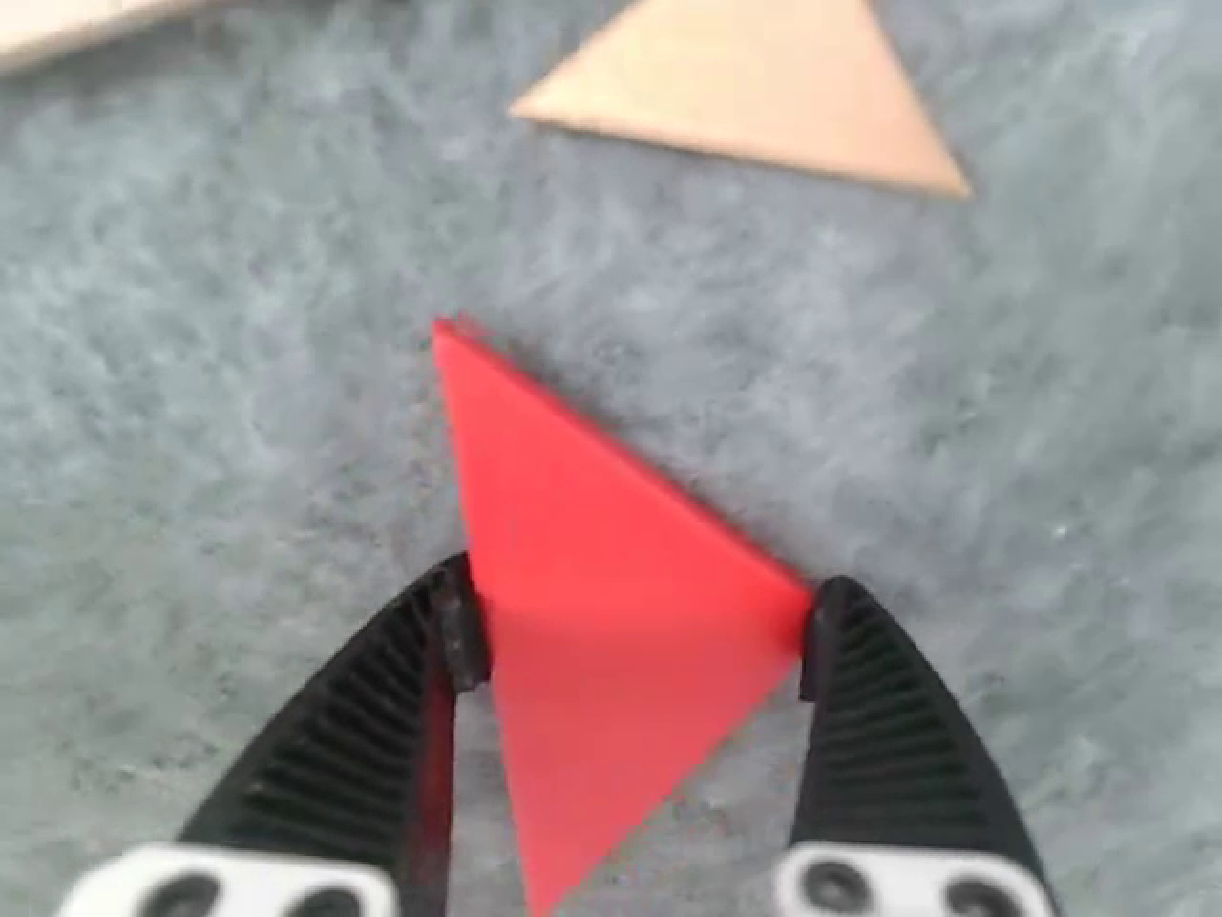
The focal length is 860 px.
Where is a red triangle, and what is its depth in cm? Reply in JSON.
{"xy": [642, 625], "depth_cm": 11.6}
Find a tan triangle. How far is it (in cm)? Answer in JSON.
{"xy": [795, 85], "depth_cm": 8.9}
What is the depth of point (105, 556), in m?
0.12
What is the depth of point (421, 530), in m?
0.12
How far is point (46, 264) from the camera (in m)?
0.10
